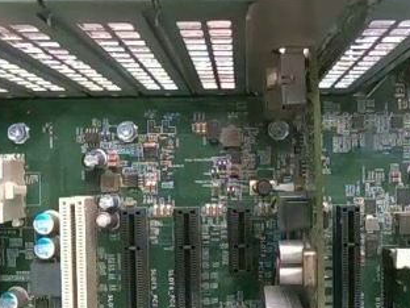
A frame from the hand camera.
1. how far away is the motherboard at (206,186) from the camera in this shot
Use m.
Approx. 0.201m
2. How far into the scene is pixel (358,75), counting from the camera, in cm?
Approx. 16.7cm
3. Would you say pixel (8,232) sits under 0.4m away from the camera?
Yes
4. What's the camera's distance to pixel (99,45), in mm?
Approx. 130mm
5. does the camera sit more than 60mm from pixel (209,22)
Yes
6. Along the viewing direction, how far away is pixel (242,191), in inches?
Approx. 7.9in
